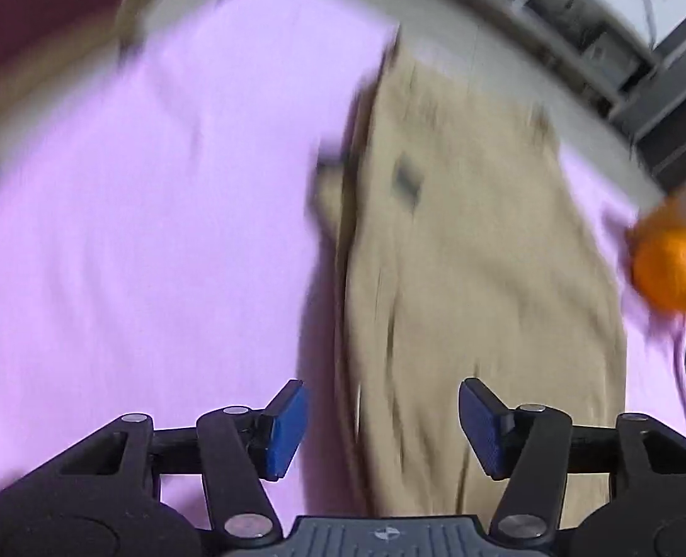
Along the viewing direction, how far away is the spot at (685, 260)? 44.8 cm
Any idea how far the spot at (120, 78) is from the spot at (685, 260)? 60.6 cm
How far does the spot at (245, 107) lie from the point of view of this shot? 35.4 cm
What's the as-the-crow-flies distance from the spot at (245, 107) to the spot at (477, 56)? 172.1 cm
Find which of the spot at (470, 17) and the spot at (477, 56) lies farther from the camera. The spot at (470, 17)
Range to the spot at (531, 345)? 33.6 cm
